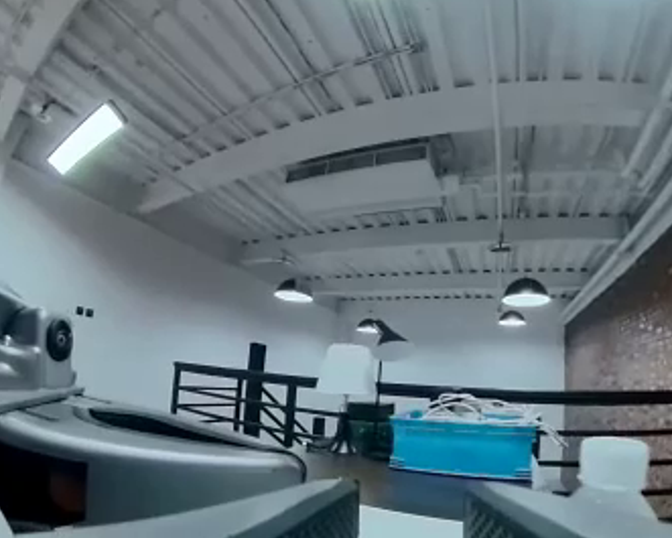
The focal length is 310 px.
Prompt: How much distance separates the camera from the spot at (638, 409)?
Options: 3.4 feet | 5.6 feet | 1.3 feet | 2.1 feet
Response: 5.6 feet

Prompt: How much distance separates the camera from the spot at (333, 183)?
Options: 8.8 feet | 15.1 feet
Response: 8.8 feet

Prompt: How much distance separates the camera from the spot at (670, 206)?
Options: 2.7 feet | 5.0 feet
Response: 5.0 feet

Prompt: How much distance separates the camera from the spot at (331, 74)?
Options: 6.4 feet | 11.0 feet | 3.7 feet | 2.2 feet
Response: 6.4 feet

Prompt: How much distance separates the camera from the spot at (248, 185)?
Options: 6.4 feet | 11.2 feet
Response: 11.2 feet

